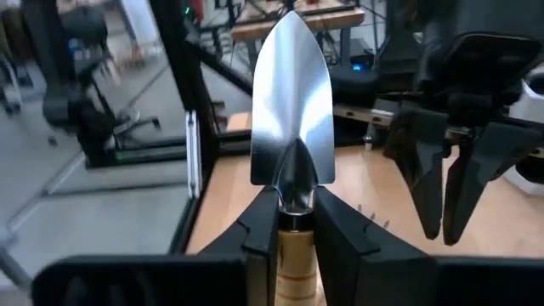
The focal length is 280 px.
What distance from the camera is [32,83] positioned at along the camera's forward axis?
90.11 inches

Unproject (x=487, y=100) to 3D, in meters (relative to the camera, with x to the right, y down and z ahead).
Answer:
(0.141, -0.033, 0.177)

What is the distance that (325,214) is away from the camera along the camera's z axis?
8.3 cm

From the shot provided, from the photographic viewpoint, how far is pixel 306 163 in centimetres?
10.2

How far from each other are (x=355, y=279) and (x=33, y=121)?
13.566 feet

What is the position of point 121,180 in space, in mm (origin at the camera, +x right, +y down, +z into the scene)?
(-1077, 207, 1982)

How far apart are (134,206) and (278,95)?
187.4 cm

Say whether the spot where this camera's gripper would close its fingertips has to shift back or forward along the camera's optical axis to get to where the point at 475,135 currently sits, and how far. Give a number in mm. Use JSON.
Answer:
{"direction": "forward", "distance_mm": 66}

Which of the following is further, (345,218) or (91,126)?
(91,126)

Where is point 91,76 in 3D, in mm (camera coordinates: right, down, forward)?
(-1407, -598, 2150)

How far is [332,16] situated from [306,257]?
169.2 centimetres

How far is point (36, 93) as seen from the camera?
92.80 inches

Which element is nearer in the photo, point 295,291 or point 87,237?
point 295,291

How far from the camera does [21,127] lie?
3.069 metres

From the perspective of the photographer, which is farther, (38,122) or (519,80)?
(38,122)

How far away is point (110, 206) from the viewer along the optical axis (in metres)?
1.763

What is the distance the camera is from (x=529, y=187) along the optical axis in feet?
1.229

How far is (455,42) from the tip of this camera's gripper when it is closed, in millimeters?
144

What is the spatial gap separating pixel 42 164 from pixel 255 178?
2.948 m

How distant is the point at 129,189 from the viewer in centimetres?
188.5

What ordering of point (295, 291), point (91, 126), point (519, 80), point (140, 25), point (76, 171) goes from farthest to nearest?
point (140, 25), point (76, 171), point (91, 126), point (519, 80), point (295, 291)

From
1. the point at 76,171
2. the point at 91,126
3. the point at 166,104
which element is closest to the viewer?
the point at 91,126

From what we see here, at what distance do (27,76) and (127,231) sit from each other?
1.734 metres

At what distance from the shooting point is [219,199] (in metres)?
0.464

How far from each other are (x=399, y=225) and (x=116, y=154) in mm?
562

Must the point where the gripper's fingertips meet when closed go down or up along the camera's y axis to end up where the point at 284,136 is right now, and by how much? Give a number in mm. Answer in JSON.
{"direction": "up", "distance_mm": 24}

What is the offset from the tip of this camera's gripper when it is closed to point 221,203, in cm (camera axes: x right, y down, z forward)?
(-9.1, 6.7, 34.6)
